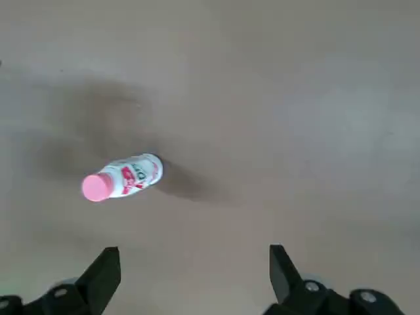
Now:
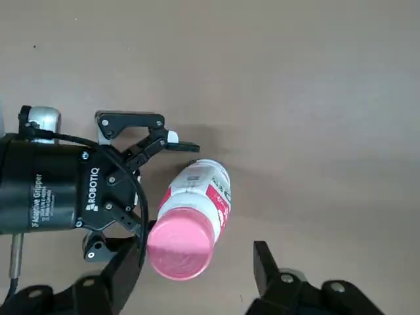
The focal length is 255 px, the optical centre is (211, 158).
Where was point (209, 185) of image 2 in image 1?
[127, 166]
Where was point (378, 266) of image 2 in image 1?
[250, 240]
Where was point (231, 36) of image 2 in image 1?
[177, 80]
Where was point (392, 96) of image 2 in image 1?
[271, 133]
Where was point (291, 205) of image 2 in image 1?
[200, 191]
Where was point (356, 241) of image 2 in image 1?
[238, 222]
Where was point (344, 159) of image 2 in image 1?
[236, 167]
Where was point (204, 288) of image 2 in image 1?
[141, 234]
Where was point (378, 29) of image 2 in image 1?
[267, 89]
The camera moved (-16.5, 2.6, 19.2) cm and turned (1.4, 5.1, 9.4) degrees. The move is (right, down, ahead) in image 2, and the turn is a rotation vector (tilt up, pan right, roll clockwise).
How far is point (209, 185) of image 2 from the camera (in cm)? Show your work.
Same point in image 1: (127, 166)
Lens distortion: small
Corrected for the turn = (127, 166) rotated by (-1.4, -5.1, -9.4) degrees = (104, 189)
Disparity in x = 104 - 209 = -105 px
Pixels from centre = 104 - 211 = -107 px
Depth = (focal length * move right - pixels from centre * move ahead) / disparity = (255 * (-16.5) - (-107) * 19.2) / (-105) = (-4207.5 - (-2054.4)) / (-105) = -2153.1 / (-105) = 20.5 cm
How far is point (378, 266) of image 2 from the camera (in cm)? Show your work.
Same point in image 1: (250, 240)
Lens distortion: small
Corrected for the turn = (250, 240) rotated by (-1.4, -5.1, -9.4) degrees = (241, 240)
Disparity in x = 241 - 378 = -137 px
Pixels from centre = 241 - 211 = 30 px
Depth = (focal length * move right - pixels from centre * move ahead) / disparity = (255 * (-16.5) - 30 * 19.2) / (-137) = (-4207.5 - 576) / (-137) = -4783.5 / (-137) = 34.9 cm
